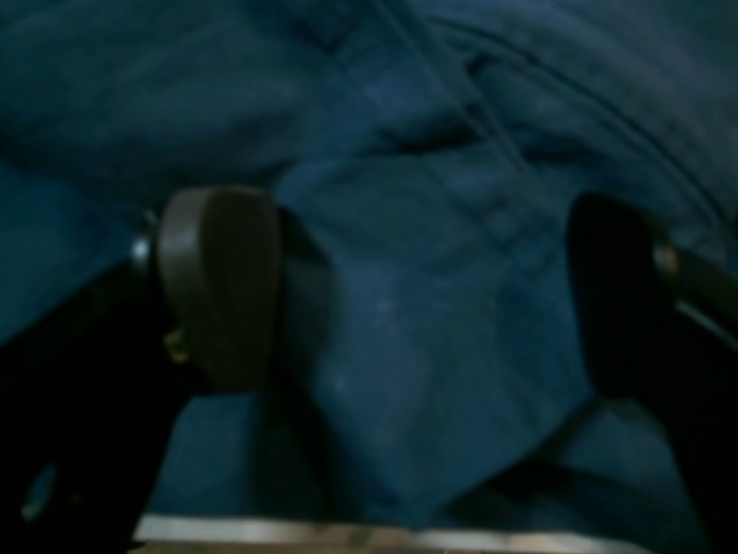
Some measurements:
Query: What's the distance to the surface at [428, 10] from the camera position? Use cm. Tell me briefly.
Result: 8.5 cm or so.
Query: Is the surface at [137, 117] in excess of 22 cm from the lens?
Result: No.
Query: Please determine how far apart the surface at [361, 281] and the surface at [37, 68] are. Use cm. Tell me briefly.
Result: roughly 6.7 cm
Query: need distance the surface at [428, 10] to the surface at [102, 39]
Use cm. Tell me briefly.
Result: Looks like 5.8 cm.
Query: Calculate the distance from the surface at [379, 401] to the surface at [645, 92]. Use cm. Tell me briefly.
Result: Looks like 7.7 cm.
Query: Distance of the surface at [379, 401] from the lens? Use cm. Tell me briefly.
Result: Maybe 9.3 cm.
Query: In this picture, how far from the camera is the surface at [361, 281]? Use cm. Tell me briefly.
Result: 9.5 cm.
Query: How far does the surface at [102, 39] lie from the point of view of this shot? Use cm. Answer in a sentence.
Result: The depth is 8.8 cm.
